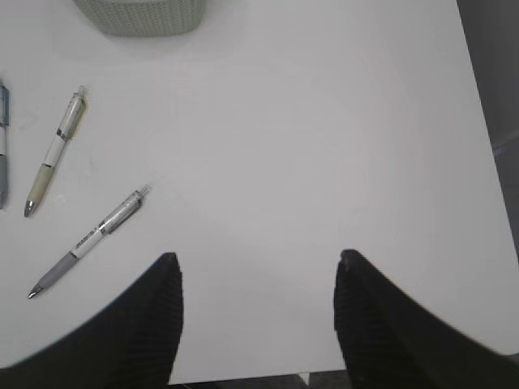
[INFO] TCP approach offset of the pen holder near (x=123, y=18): 35.1 cm.
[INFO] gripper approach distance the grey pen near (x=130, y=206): 25.9 cm.
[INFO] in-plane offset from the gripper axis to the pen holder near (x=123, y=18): 13.1 cm to the left, 5.3 cm up.
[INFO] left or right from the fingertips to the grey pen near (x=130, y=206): Left.
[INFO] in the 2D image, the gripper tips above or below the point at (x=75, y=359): Above.
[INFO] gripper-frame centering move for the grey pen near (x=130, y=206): 12.3 cm to the left, 11.8 cm down.
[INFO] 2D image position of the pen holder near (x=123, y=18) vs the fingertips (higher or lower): Higher.
